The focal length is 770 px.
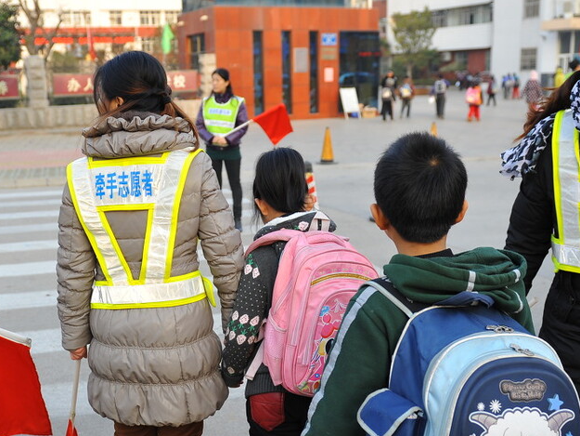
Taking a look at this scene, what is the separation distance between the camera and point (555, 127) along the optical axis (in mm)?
2840

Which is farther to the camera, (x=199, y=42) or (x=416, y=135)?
(x=199, y=42)

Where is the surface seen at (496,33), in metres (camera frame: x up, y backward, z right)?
(13.87, -60.21, 15.48)

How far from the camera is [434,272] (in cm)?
176

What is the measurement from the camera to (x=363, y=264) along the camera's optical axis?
2523 millimetres

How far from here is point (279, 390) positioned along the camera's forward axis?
261cm

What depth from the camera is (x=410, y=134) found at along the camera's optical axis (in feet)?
6.62

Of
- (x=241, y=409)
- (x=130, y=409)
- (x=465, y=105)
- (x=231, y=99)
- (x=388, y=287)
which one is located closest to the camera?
(x=388, y=287)

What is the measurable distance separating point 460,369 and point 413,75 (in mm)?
67798

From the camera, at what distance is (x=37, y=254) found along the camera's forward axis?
27.7 feet

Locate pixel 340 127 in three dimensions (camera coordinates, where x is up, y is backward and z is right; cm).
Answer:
(294, -2570, 163)

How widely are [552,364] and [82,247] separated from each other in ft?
5.58

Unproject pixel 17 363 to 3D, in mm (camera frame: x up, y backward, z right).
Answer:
(-640, -3295, -1208)

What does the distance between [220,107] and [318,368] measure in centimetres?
712

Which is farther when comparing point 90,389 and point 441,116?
point 441,116

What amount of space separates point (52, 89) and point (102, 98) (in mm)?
25569

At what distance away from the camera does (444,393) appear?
1.62 meters

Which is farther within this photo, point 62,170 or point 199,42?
point 199,42

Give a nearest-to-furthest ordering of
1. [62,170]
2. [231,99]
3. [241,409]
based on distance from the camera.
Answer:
[241,409] < [231,99] < [62,170]

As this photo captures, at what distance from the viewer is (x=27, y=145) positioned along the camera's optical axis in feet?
68.8

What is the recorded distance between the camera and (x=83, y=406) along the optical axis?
4.72m

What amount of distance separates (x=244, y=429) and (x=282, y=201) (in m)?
1.97

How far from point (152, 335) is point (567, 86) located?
1.78 metres
